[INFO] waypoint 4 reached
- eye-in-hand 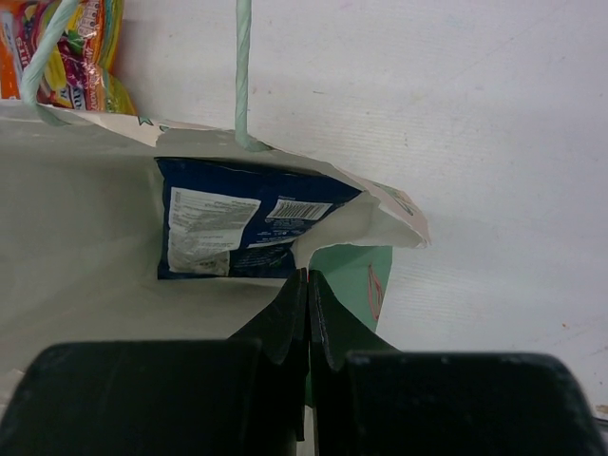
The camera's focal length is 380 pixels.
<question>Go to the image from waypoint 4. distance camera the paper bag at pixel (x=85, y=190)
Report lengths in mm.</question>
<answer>251 mm</answer>
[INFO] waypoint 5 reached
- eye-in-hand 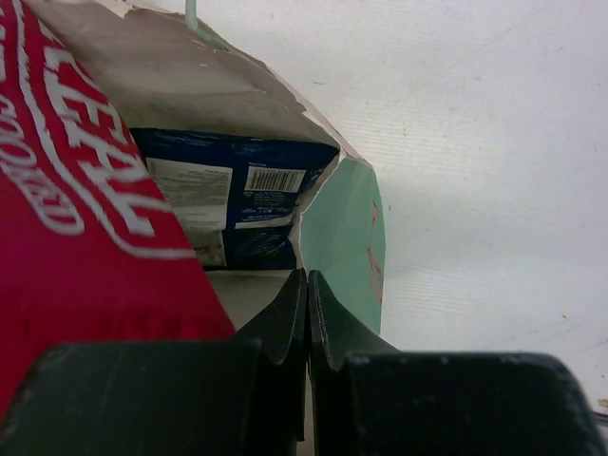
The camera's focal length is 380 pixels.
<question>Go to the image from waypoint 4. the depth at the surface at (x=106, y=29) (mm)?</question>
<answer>337 mm</answer>
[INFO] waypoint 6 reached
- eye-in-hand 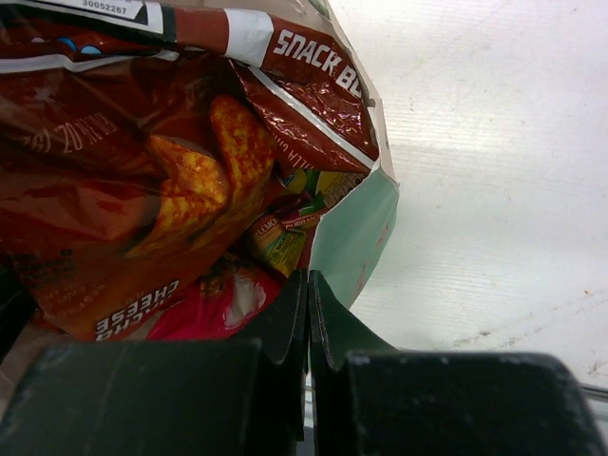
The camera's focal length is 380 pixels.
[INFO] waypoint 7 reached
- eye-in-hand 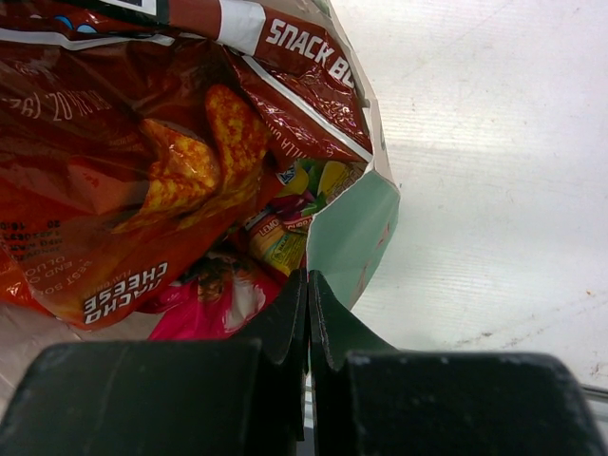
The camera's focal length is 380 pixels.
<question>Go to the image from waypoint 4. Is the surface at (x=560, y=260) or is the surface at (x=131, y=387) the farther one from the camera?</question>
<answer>the surface at (x=560, y=260)</answer>
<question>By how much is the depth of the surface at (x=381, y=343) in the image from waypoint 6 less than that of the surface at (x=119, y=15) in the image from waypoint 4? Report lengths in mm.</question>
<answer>265 mm</answer>
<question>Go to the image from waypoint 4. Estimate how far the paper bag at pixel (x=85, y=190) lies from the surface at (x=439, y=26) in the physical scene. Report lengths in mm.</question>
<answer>331 mm</answer>
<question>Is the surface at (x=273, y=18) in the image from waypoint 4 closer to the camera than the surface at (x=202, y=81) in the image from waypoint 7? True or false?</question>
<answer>false</answer>
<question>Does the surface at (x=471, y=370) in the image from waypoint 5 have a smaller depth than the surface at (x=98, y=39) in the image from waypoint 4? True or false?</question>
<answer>true</answer>
